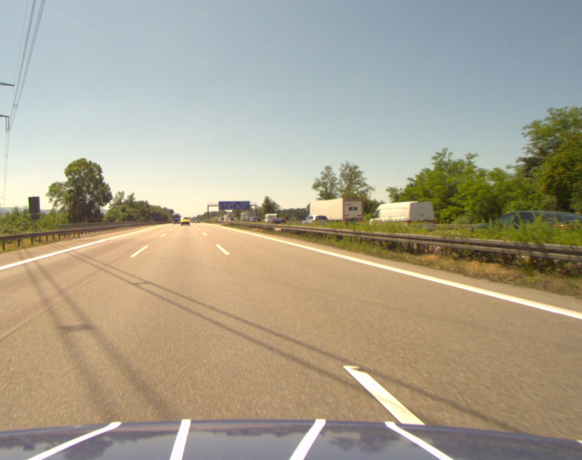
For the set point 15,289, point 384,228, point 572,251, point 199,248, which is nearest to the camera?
point 15,289

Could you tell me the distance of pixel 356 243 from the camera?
18.5 m

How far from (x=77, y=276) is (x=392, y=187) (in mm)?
61255

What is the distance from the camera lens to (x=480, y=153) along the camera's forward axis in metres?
53.9

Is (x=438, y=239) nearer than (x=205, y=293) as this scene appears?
No

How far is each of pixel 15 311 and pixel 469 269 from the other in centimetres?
1095

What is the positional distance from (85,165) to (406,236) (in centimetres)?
7114

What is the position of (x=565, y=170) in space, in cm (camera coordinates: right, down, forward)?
(2047, -474, 3823)

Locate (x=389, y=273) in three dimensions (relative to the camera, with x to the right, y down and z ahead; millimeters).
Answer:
(2388, 1161, 11738)

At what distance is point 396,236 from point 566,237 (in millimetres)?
6193

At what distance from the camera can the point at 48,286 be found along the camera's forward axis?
8.66 metres

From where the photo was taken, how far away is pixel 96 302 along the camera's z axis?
7.17 metres

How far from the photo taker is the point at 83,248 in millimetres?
19297

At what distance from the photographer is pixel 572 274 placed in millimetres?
9855

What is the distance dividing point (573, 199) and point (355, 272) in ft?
104

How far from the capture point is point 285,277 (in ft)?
34.9

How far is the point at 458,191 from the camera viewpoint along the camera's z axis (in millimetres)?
53054

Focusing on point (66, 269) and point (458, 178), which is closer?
point (66, 269)

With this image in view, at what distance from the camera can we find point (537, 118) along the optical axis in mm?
46773

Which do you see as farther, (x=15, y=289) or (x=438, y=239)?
(x=438, y=239)

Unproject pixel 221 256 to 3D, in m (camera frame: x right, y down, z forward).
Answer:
(-2.88, 1.07, 15.61)

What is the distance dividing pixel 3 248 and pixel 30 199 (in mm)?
8355

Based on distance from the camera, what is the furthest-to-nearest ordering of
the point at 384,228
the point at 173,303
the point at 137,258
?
1. the point at 384,228
2. the point at 137,258
3. the point at 173,303
